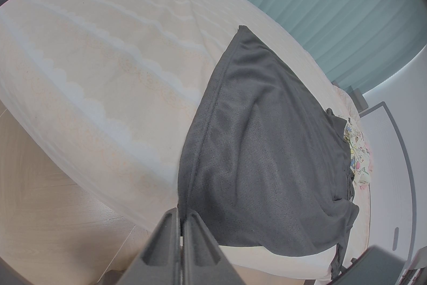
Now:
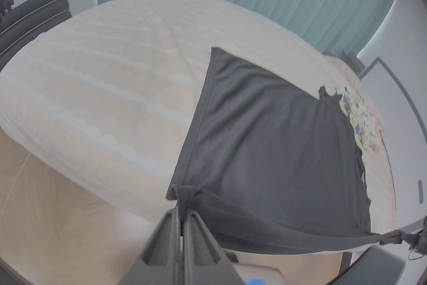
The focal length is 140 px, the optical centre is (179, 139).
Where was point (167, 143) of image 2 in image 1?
[154, 111]
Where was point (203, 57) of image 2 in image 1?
[220, 35]
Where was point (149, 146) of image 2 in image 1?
[126, 108]
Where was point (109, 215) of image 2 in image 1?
[74, 192]
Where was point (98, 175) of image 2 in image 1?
[51, 135]
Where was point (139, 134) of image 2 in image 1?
[117, 90]
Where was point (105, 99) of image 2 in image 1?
[89, 42]
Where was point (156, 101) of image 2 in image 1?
[153, 58]
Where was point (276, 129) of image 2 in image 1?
[288, 134]
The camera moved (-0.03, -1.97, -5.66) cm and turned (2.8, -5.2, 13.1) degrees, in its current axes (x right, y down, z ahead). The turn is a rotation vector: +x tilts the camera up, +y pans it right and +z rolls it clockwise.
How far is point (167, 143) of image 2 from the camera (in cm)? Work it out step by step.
Same point in image 1: (154, 111)
Lens distortion: small
With the camera's turn undone = (154, 111) rotated by (-2.8, 5.2, -13.1) degrees = (162, 123)
Shift in y = 123 − 143 = -20 px
Pixels from centre = 123 − 139 = -16 px
Depth = (focal length × move down − pixels from centre × move ahead) ÷ shift = (140 × (-1.97) − (-16) × (-5.66)) ÷ (-20) = (-275.8 − 90.56) ÷ (-20) = -366.36 ÷ (-20) = 18.3 cm
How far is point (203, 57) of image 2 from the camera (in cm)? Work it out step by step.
Same point in image 1: (220, 35)
Lens distortion: too large to triangulate
Estimated depth ≈ 28.8 cm
